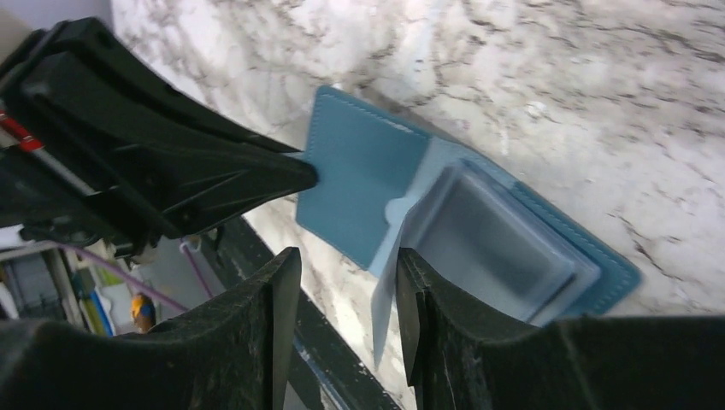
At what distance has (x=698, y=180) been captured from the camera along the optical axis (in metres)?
0.115

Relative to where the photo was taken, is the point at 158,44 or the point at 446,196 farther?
the point at 158,44

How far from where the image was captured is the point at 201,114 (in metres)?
0.184

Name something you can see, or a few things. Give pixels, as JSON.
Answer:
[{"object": "clear sleeve", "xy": [496, 243]}]

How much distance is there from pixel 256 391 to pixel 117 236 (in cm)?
13.7

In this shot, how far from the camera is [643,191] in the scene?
12.6cm

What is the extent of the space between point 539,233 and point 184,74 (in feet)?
1.242

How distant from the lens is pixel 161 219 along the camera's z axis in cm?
18.8

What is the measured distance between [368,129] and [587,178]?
94 millimetres

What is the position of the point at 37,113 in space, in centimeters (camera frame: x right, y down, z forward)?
(-12.1, -3.5, 13.5)

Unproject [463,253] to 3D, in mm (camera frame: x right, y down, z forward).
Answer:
(47, 22, 177)

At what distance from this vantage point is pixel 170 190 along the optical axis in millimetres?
187

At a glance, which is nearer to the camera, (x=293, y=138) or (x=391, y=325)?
(x=391, y=325)

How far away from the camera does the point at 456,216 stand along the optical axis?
6.90 inches

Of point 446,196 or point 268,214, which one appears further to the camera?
point 268,214

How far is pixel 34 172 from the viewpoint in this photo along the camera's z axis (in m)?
0.144

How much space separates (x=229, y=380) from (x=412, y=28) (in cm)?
16.6

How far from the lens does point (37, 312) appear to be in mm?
1959
